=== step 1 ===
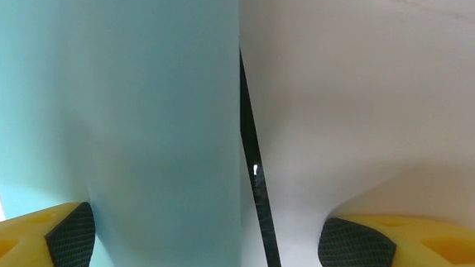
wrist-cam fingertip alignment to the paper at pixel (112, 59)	left by 1.0 inches, up by 1.8 inches
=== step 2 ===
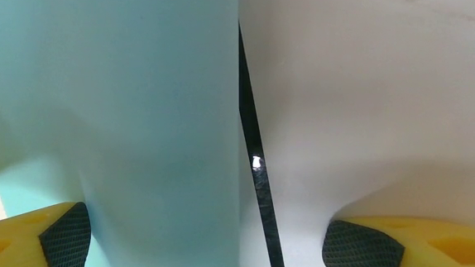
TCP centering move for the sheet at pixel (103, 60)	left by 1.0 inches, up by 1.9 inches
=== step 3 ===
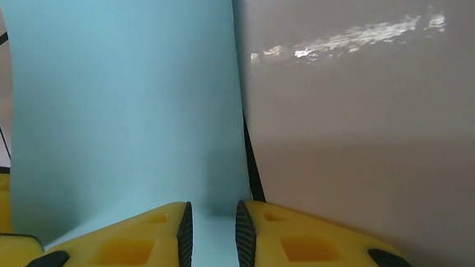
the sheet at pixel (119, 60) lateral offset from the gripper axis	left by 1.3 inches
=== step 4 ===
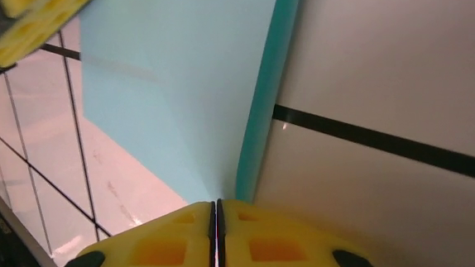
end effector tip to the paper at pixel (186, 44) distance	2.0 inches
